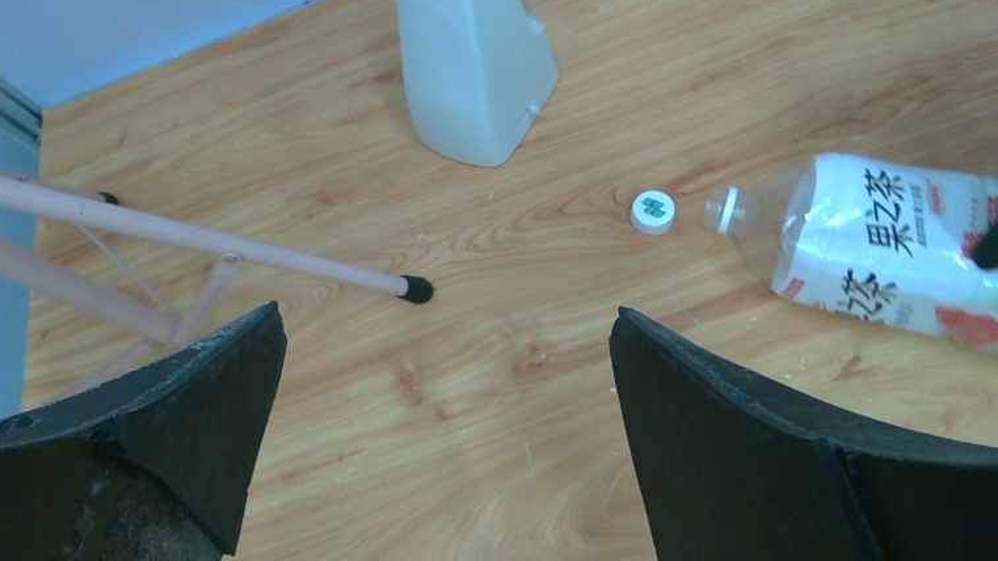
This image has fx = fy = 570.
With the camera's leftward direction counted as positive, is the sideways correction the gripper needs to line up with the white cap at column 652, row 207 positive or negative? Negative
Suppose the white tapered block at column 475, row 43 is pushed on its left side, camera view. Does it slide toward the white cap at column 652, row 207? Yes
